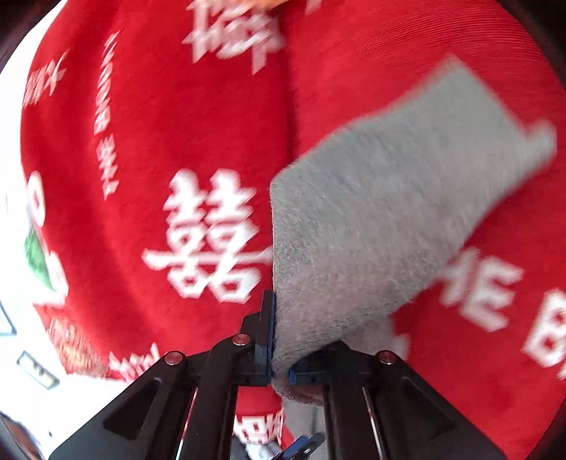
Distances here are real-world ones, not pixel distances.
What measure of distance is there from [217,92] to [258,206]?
0.640 ft

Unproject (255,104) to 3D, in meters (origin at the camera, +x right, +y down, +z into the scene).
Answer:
(-0.033, -0.199, 0.270)

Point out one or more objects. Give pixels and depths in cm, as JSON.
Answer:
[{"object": "grey garment", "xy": [371, 212], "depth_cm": 13.3}]

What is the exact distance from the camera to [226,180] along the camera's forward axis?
301 mm

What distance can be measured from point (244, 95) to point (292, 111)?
0.250 ft

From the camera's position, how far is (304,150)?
0.27 meters

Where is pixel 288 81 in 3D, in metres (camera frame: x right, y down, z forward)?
(0.016, -0.246, 0.269)

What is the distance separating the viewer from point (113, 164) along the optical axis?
0.30 metres

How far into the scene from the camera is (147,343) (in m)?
0.39

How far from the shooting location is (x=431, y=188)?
10.9cm

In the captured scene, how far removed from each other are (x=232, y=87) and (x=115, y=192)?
0.28 metres

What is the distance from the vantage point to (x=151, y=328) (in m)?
0.38

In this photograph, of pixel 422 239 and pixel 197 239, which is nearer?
pixel 422 239

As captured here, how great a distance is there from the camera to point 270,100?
0.885 feet

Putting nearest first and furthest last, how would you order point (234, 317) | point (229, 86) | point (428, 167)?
point (428, 167), point (229, 86), point (234, 317)

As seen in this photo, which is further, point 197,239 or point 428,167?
point 197,239

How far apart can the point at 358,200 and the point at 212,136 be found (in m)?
0.24

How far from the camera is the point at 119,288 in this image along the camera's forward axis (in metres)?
0.36
